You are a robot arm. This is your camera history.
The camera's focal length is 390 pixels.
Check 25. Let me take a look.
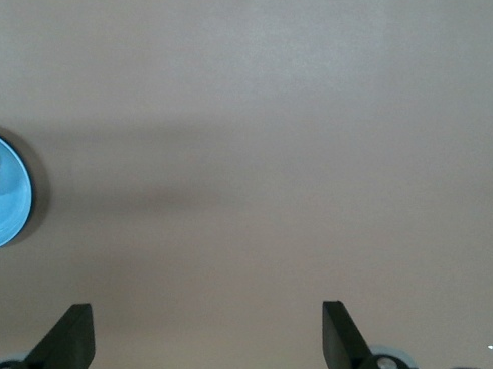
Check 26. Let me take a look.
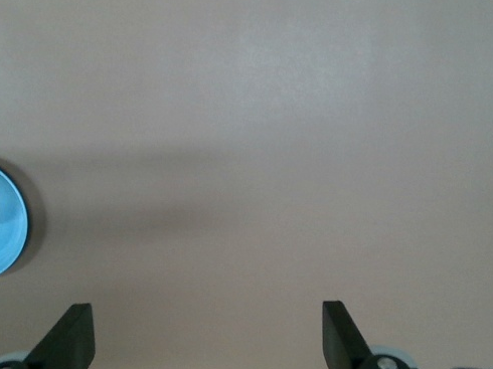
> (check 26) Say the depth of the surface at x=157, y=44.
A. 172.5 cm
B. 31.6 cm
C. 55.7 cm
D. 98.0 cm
C.
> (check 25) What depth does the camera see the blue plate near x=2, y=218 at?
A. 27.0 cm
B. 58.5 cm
B.
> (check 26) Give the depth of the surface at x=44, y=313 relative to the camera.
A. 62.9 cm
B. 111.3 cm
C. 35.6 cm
A.
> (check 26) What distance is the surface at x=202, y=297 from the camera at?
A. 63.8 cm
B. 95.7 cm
A.
